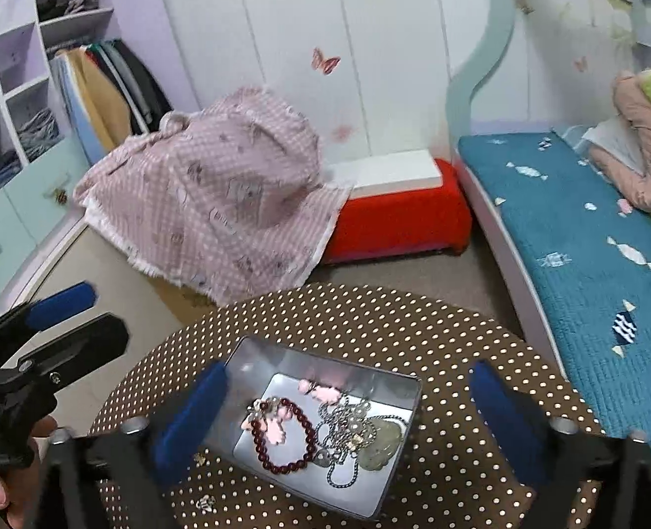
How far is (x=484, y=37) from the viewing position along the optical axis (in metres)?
0.885

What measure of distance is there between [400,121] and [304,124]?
47.3 cm

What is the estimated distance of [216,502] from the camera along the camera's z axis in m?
0.189

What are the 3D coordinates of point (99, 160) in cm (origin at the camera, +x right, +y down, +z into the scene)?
(-81.7, -37.6, 83.0)

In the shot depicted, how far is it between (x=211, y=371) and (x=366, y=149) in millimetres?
1394

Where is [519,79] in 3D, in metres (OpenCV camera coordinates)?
(0.834, -0.838, 0.974)

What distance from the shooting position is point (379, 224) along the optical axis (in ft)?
3.927

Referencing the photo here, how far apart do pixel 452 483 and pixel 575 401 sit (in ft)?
0.400

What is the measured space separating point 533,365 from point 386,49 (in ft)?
4.184

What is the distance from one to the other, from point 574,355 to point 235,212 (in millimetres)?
925

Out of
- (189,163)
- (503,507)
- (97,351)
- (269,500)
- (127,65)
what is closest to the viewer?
(97,351)

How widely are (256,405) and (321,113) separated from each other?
1.290 meters

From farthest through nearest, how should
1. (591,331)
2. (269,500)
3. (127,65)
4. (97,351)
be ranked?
(127,65) > (591,331) > (269,500) > (97,351)

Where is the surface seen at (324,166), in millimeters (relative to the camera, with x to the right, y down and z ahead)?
(-8, -425, 1288)

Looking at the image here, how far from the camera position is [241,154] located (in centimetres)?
86.6

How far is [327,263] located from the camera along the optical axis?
138.1 cm

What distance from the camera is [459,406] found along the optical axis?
0.678 ft

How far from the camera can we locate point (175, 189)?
2.292ft

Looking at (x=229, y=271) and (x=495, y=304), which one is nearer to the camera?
(x=229, y=271)

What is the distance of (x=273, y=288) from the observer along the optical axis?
0.948 meters

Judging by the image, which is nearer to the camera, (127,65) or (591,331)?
(591,331)

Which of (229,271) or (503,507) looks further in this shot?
(229,271)

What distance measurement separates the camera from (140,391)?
298 mm
